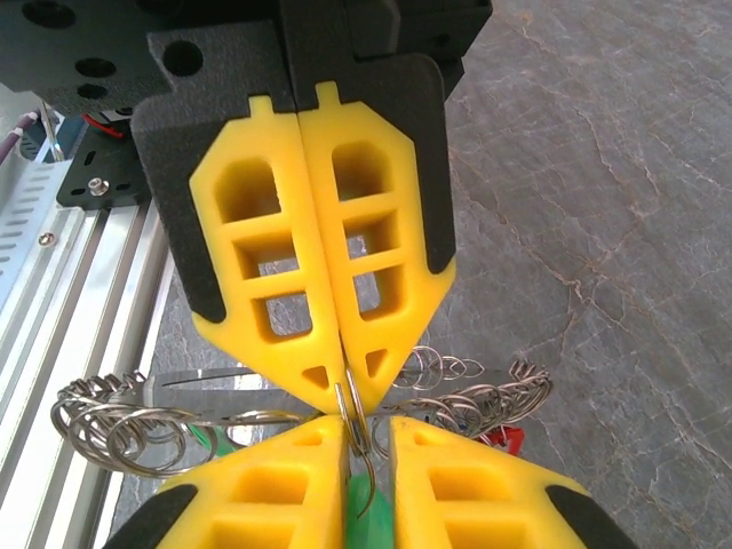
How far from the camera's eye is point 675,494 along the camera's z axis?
189 mm

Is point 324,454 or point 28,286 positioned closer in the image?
point 324,454

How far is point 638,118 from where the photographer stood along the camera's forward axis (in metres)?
0.311

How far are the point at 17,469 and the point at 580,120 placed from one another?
40.2cm

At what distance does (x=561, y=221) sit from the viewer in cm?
27.2

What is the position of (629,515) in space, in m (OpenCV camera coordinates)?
(0.110, 0.104, 0.187)

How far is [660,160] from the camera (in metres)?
0.288

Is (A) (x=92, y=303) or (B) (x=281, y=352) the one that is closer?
(B) (x=281, y=352)

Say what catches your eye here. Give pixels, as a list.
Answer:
- keyring [113, 418]

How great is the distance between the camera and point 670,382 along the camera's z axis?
214mm

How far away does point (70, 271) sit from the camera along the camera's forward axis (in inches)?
11.66

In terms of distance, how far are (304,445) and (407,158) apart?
5.5 centimetres

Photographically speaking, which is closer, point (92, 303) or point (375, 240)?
point (375, 240)

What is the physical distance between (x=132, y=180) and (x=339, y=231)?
0.986ft

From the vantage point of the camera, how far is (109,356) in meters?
0.260

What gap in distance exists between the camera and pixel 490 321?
0.242 metres

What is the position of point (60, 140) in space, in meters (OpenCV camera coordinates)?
(-0.261, -0.110, 0.372)

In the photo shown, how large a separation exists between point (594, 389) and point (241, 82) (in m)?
0.212
